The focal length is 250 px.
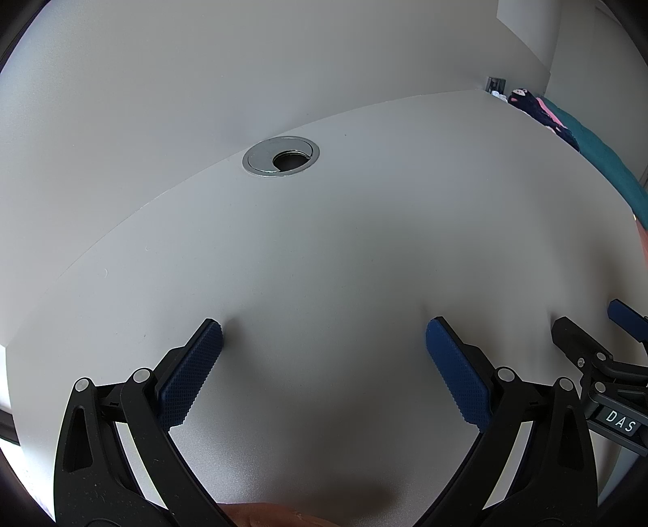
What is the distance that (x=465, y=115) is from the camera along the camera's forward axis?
27.6 cm

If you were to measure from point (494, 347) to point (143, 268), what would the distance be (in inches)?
8.48

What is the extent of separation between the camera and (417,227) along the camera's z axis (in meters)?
0.151

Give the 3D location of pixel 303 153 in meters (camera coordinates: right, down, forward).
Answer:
(-0.018, -0.088, 0.195)

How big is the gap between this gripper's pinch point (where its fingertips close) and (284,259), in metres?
0.042

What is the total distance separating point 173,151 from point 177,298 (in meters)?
0.119

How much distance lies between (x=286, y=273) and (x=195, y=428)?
0.306 feet

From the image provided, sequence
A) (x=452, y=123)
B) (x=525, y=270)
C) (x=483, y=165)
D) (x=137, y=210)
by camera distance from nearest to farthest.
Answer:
1. (x=525, y=270)
2. (x=137, y=210)
3. (x=483, y=165)
4. (x=452, y=123)

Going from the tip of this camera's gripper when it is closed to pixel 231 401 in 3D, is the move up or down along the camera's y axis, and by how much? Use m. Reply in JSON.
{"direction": "down", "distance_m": 0.029}

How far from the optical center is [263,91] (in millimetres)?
174

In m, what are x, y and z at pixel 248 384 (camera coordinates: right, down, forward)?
(-0.035, 0.057, 0.099)

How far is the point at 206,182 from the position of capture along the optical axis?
179 millimetres

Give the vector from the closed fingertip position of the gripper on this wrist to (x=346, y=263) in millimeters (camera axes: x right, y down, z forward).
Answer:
(11, -33, 5)

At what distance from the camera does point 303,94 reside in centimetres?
20.1

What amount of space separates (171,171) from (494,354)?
0.839 ft

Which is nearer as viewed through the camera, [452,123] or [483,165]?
[483,165]

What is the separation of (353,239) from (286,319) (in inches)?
2.37

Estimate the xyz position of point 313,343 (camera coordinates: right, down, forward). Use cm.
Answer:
(-0.5, 3.9, 11.1)

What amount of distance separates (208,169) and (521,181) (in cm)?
30.3

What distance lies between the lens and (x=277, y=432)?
87mm

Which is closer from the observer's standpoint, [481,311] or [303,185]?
[481,311]

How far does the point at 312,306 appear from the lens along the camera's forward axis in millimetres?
122

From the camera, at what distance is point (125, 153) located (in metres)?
0.129

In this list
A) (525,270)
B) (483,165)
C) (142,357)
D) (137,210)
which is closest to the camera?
(142,357)

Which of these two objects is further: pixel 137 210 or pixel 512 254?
pixel 137 210

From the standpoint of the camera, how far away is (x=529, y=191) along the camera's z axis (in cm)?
18.3

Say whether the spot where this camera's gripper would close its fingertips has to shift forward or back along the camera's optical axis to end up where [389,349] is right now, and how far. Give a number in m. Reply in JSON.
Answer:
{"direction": "back", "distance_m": 0.022}
